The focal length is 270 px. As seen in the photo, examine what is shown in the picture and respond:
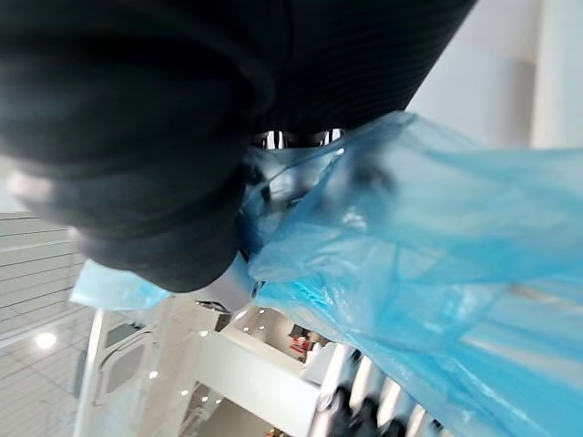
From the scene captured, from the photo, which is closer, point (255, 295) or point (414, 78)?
point (414, 78)

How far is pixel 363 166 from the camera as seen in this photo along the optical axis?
8.2 centimetres

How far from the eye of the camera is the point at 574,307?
0.255 ft

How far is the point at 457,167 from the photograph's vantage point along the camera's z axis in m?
0.111

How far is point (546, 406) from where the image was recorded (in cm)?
8.6

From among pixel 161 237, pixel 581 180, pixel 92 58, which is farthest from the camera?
pixel 581 180

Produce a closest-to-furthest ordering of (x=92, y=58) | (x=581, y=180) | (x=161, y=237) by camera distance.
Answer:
1. (x=92, y=58)
2. (x=161, y=237)
3. (x=581, y=180)

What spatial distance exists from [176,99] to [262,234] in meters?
0.058

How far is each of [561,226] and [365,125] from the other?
0.198ft

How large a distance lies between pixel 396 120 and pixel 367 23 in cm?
3.3

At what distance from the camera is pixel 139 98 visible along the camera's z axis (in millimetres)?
42

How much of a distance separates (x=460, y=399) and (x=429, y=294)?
0.161 ft

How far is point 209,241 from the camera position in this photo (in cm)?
7.5

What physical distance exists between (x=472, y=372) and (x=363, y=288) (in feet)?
0.164

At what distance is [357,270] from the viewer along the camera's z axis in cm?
8.7

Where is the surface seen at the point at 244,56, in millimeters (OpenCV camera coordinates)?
(-7, -30, 48)

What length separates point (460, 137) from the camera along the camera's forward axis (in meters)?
0.112

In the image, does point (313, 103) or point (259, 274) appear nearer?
point (313, 103)

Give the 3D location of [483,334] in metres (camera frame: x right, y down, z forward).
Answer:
(0.063, 0.033, 0.087)

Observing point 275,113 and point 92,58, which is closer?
point 92,58

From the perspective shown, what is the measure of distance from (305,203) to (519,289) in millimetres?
69

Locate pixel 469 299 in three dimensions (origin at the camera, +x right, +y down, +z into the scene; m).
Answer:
(0.055, 0.021, 0.081)

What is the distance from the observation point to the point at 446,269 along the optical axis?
80 mm
